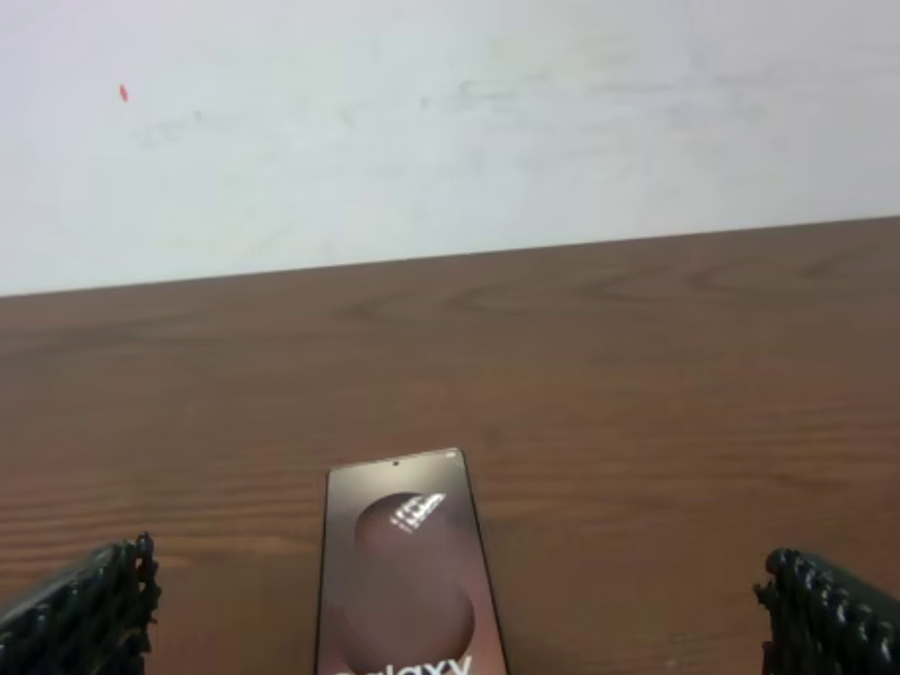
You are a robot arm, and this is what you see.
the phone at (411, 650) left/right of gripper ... Left.
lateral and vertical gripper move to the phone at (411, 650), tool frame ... 25mm to the left, 149mm down.
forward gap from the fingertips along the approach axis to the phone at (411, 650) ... 109mm.
